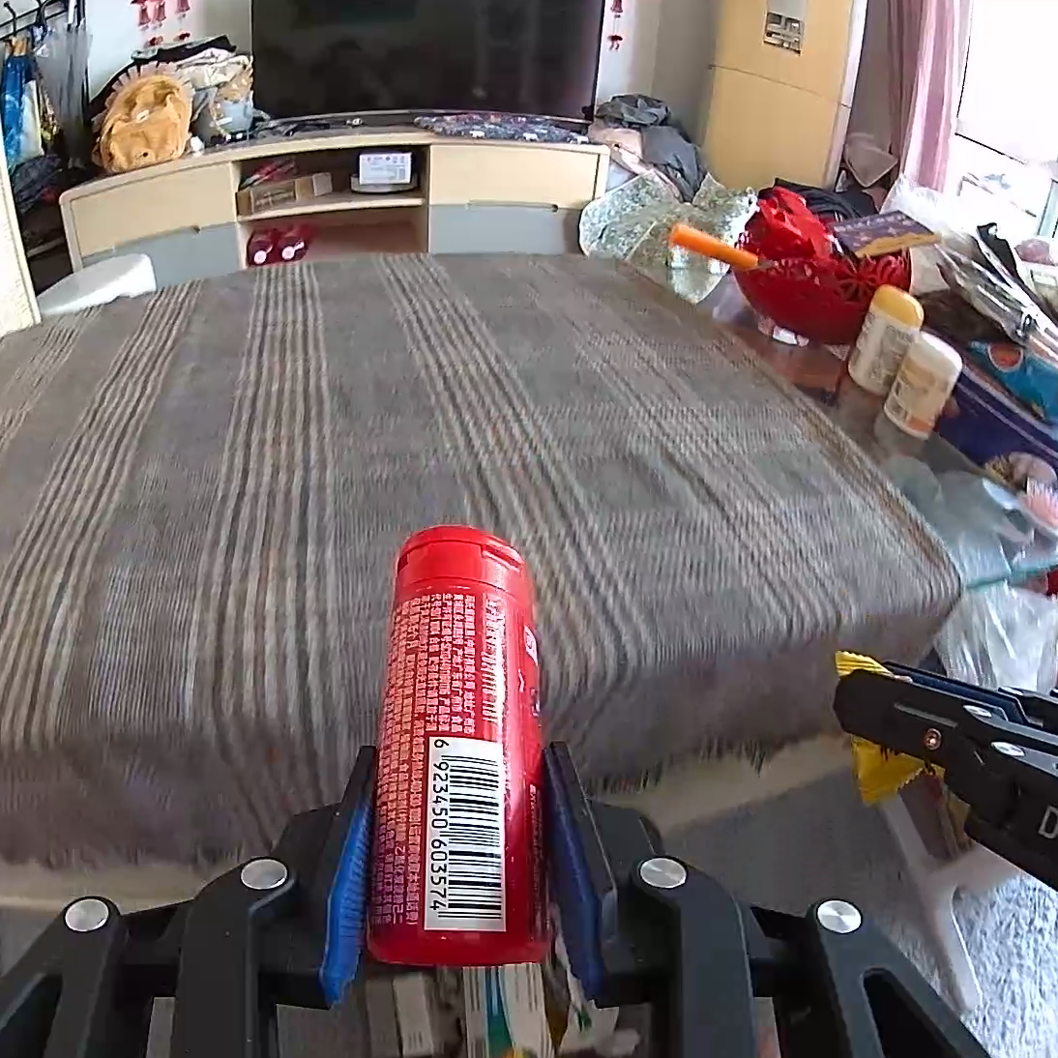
### If the robot picked up the grey striped cloth at (69, 602), which horizontal direction would it need to carry it to reach the red basket at (815, 297)?
right

### On the screen, which way vertically is the white stool at (123, 275) from the grey striped cloth at (69, 602)? Up or down?
up

### The white stool at (123, 275) stays put; if you carried the red basket at (815, 297) there, would you move it right or left across the image?
left

### the move from the grey striped cloth at (69, 602) to the red plastic bottle at (455, 877) in camera left/right, up/down, forward/back? I need it in centimeters.
right 18.2 cm; down 4.7 cm; back 14.3 cm

### Depth relative to the camera, the red plastic bottle at (455, 877) vs the white stool at (123, 275): closer or farther?
closer

### Can you tell me if the red plastic bottle at (455, 877) is narrow enough for a gripper that opens to 2 cm?
no

### To be at the white stool at (123, 275), must the red basket at (815, 297) go farther from the camera or closer to it?
farther

